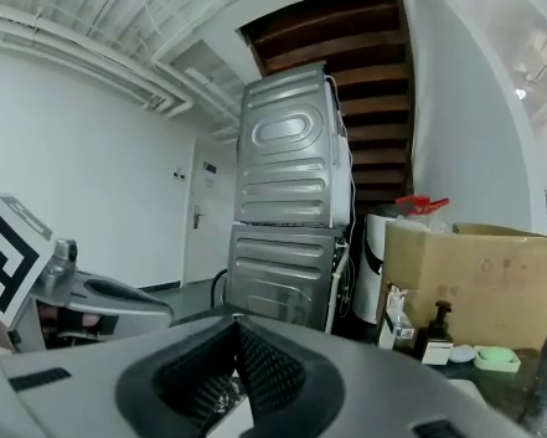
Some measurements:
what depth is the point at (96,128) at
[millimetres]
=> Its depth is about 1245 mm.
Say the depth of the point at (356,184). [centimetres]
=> Maybe 214.7 cm.
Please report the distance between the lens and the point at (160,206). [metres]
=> Roughly 1.974 m from the viewpoint.
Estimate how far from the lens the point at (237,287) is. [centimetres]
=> I'd say 88.5 cm.
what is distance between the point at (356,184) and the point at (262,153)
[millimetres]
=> My estimate is 1616 mm.
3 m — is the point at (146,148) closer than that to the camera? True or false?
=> true
